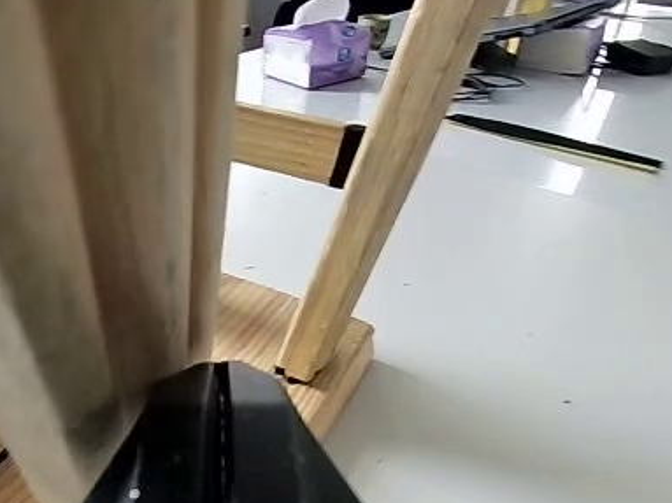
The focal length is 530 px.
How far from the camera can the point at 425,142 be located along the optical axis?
0.184 m

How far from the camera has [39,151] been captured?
0.216 ft

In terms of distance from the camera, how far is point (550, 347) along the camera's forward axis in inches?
13.40

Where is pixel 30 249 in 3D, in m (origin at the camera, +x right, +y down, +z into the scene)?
(-0.041, -0.001, 0.068)

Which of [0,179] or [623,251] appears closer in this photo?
[0,179]

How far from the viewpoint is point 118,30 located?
0.069m

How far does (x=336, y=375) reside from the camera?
0.846 feet

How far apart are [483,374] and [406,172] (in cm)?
16.9

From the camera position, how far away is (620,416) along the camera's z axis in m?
0.298

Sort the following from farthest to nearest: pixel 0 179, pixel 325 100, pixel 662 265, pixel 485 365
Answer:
pixel 325 100 > pixel 662 265 > pixel 485 365 > pixel 0 179

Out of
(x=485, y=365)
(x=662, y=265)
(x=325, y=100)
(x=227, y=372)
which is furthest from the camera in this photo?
(x=325, y=100)

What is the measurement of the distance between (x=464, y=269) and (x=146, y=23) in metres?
0.359

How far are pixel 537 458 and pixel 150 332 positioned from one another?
0.780ft

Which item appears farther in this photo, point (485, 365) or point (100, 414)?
point (485, 365)

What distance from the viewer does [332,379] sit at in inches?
10.03

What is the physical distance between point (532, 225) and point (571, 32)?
0.521m

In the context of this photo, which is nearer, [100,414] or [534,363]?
[100,414]

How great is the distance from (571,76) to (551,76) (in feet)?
0.090

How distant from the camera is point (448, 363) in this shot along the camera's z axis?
1.044 ft

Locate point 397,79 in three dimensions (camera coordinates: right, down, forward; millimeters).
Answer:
(17, -49, 173)

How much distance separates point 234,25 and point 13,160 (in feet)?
0.133

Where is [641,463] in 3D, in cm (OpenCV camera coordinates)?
(14.4, 10.3, 27.2)

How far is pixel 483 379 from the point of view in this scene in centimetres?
31.0
